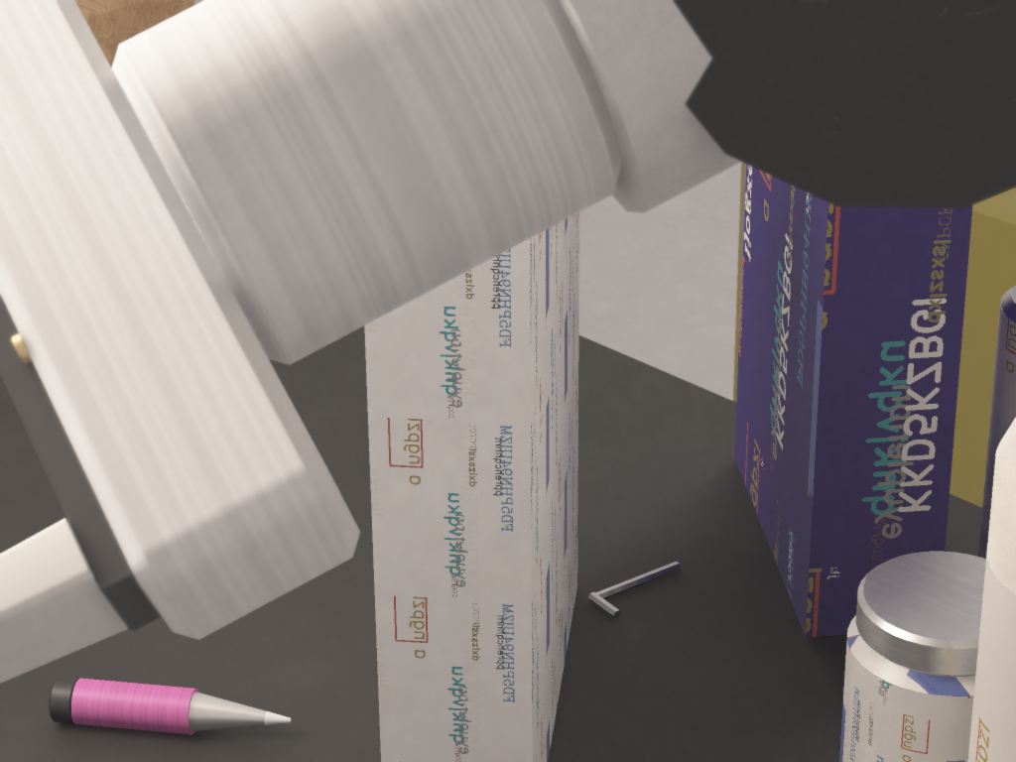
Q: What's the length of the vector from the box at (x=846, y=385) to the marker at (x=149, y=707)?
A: 0.304 m
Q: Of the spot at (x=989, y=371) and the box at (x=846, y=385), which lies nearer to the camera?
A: the box at (x=846, y=385)
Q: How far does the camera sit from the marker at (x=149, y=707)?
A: 1.017 m
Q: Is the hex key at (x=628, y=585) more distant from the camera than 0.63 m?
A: yes
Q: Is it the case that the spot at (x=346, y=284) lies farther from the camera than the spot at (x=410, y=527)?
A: no
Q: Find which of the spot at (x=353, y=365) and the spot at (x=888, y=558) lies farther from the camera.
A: the spot at (x=353, y=365)
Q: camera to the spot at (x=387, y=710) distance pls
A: 0.935 m
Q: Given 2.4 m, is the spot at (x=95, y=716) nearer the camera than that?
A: yes
